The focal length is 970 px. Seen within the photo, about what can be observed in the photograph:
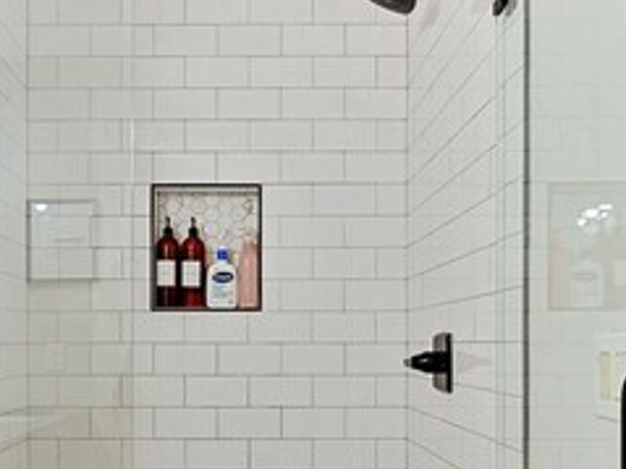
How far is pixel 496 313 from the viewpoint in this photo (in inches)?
82.0

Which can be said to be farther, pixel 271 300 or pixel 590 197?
pixel 271 300

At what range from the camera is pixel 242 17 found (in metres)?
3.39

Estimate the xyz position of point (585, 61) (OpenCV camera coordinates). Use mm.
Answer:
(389, -242, 1475)

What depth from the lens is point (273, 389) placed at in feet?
10.7

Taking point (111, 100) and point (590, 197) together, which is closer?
point (590, 197)

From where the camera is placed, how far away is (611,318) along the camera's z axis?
1352mm

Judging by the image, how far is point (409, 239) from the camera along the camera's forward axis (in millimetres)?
3290

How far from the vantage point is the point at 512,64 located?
1.98 metres

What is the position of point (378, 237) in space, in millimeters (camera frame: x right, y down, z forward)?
(218, 17, 3350)

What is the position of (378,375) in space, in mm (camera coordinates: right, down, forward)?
(221, 485, 3284)

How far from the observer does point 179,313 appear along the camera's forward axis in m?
3.25

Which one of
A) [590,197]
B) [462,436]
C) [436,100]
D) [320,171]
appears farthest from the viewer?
[320,171]

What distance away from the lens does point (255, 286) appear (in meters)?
3.30

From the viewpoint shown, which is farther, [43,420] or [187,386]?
[187,386]

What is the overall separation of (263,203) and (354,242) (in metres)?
0.34

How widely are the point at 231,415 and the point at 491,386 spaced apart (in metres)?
1.31

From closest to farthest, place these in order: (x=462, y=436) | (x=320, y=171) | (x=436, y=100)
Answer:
(x=462, y=436), (x=436, y=100), (x=320, y=171)

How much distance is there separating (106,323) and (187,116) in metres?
1.43

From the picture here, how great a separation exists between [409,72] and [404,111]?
0.43 feet

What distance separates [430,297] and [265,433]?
0.78 m

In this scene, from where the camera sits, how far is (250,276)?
3.31 metres

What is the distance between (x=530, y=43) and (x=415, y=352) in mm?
1564
